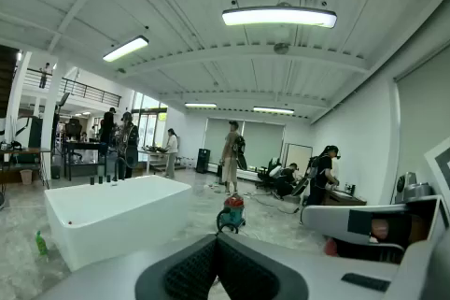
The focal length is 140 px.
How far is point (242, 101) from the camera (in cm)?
445.5
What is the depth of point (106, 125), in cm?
322.4
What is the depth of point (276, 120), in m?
4.899
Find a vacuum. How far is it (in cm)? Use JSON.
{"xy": [232, 212], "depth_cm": 205.4}
